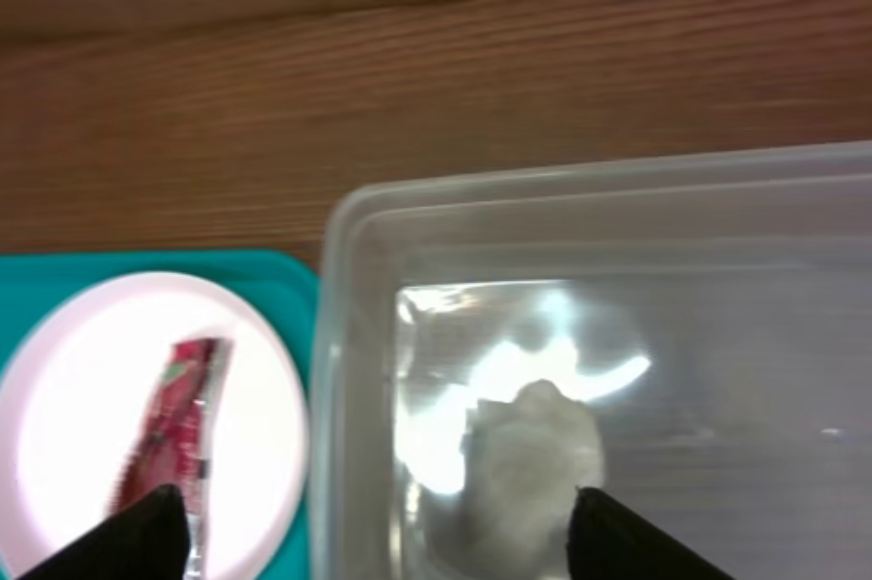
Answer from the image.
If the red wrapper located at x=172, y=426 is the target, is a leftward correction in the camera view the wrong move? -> no
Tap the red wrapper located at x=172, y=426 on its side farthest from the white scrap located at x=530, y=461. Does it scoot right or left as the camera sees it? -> right
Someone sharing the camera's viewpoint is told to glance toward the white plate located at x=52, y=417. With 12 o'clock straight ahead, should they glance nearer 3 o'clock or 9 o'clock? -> 9 o'clock
